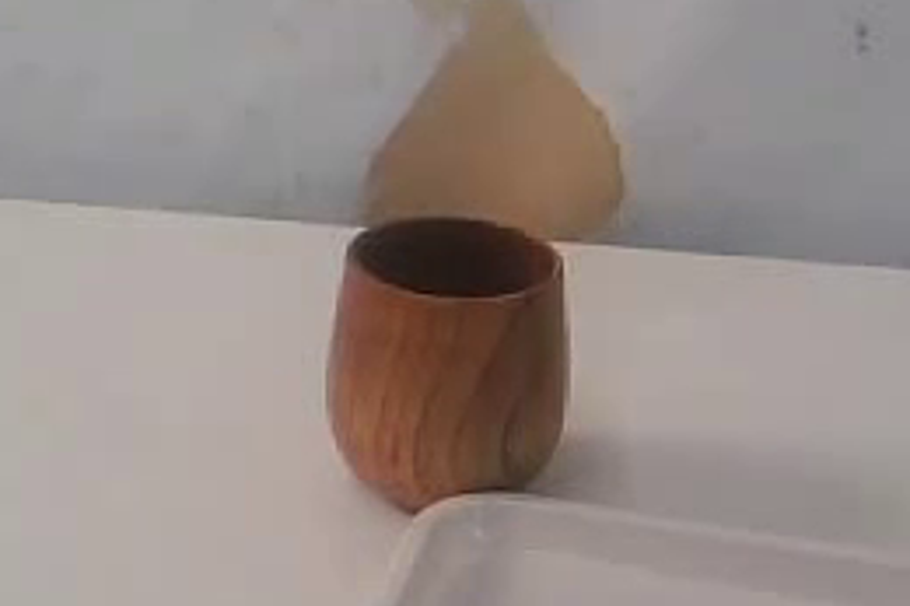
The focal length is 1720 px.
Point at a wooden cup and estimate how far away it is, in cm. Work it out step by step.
Location: (449, 352)
Edge pixels: (448, 218), (448, 495)
Size in pixels = 495 − 218 = 277 px
True size ≈ 8.6 cm
Depth = focal length × true size / size in pixels = 1720 × 8.6 / 277 = 53.4 cm
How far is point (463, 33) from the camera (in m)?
0.742
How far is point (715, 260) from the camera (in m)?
0.738
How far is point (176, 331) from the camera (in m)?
0.641
